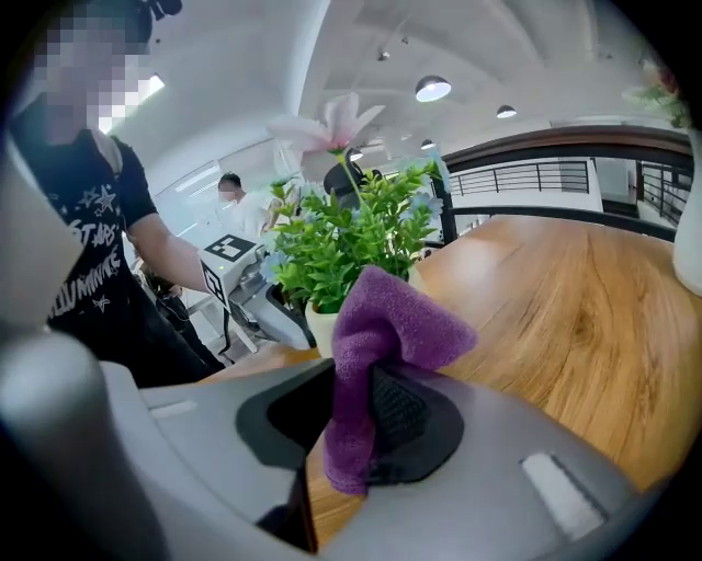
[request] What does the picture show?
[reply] A gripper holds a purple cloth by a potted plant on a wooden table, with two people in a bright indoor space behind.
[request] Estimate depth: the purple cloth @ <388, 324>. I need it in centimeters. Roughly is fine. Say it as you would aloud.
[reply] Ten centimetres.
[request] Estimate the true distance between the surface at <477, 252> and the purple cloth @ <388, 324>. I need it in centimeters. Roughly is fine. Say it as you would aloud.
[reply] Twenty-eight centimetres.
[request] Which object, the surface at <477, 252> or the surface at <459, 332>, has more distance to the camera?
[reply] The surface at <477, 252>.
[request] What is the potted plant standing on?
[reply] The potted plant is on the wooden table.
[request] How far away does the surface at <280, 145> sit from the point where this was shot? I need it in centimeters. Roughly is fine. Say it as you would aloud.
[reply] One hundred eighty-nine centimetres.
